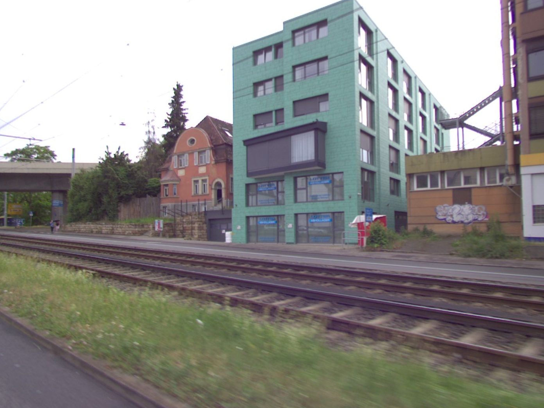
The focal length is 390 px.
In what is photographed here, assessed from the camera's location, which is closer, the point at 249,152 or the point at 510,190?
the point at 510,190

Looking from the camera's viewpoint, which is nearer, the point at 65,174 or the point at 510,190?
the point at 510,190

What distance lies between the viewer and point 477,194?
86.1 feet

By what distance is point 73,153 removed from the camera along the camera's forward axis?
57.9 m

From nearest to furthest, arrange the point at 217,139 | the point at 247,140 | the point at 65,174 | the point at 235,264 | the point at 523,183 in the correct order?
the point at 235,264 < the point at 523,183 < the point at 247,140 < the point at 217,139 < the point at 65,174

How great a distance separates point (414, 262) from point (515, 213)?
12.2 m

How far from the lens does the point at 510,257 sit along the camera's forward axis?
1674cm

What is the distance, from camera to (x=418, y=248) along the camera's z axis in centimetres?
2125

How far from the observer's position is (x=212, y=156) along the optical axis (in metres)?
44.6

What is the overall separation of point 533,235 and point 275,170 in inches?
722

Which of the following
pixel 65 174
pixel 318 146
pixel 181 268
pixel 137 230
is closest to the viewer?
pixel 181 268

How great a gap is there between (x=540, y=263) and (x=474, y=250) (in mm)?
3100

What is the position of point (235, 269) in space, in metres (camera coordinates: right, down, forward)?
(-1.08, 1.90, 11.70)

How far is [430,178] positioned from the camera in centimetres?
2817

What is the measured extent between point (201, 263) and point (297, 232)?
17501 millimetres

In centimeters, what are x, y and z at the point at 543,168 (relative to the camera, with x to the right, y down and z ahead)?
(1448, -185, 2056)

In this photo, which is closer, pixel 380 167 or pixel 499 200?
pixel 499 200

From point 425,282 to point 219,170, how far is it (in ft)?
119

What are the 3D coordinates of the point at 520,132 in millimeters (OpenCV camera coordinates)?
(15332, -4270, 23833)

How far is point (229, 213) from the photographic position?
125 feet

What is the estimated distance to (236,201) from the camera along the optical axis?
120ft

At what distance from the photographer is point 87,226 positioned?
4999 cm

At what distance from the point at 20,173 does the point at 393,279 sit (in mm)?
67227
